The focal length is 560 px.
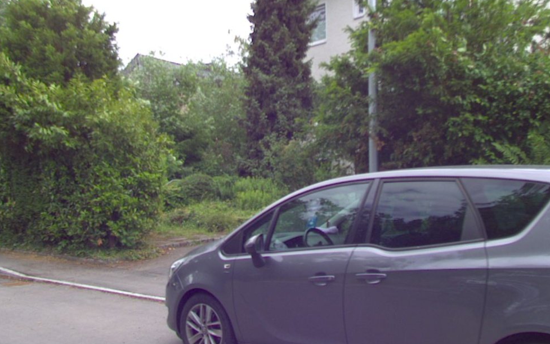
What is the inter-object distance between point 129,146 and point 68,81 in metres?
2.13

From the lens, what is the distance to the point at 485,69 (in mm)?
7031

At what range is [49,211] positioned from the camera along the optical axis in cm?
1180

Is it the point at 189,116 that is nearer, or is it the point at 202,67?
the point at 189,116

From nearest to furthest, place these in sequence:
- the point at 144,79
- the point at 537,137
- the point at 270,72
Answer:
the point at 537,137 → the point at 270,72 → the point at 144,79

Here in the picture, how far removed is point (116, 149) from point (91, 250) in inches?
82.2

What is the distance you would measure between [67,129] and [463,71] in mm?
8054

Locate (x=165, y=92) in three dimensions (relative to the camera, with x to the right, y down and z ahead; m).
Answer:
(-4.57, -3.20, 23.24)

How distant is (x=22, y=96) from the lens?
1072cm

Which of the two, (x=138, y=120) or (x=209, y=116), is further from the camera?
(x=209, y=116)

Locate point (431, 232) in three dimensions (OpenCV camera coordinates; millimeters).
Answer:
(974, 370, 3550)

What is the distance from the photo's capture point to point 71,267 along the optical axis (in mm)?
10827

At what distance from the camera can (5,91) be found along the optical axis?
11507 millimetres

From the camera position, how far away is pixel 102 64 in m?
12.8

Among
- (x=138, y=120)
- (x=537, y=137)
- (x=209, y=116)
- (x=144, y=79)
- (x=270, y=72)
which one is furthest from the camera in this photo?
(x=209, y=116)

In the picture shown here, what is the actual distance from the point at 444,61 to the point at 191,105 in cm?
1886

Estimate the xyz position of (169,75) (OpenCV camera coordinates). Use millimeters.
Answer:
(-4391, -3871, 23106)

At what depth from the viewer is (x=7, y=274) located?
33.2ft

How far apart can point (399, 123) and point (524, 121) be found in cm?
156

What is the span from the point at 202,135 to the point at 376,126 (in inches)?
634

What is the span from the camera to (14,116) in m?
11.3

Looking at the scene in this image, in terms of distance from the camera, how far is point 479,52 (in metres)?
7.41
